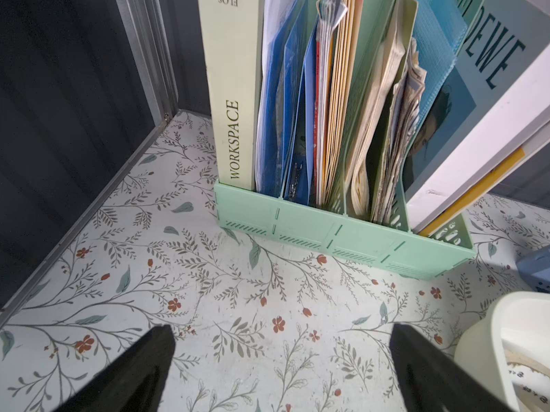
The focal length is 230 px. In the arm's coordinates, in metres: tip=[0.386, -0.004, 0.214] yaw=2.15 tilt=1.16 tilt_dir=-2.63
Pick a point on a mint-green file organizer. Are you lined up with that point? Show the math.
Mint-green file organizer: at (392, 249)
Spot straight below the gripper: (251, 379)
Error right in the picture ≈ 0.171 m
Error up in the picture ≈ 0.126 m
Picture right, in the arm's axes = (cos(yaw), sin(yaw)) = (cos(2.15), sin(2.15)) = (-0.547, 0.837)
Picture up, in the arm's axes = (-sin(yaw), cos(yaw)) = (-0.837, -0.547)
Move = error right · picture right + error up · picture up = 0.171 · (-0.547, 0.837) + 0.126 · (-0.837, -0.547) = (-0.199, 0.074) m
New position = tip + move = (0.386, -0.004) + (-0.199, 0.074) = (0.187, 0.070) m
Length of the move = √((-0.199)² + 0.074²) = 0.212 m
Lined up (within 0.02 m)? 0.212 ≥ 0.02, so no
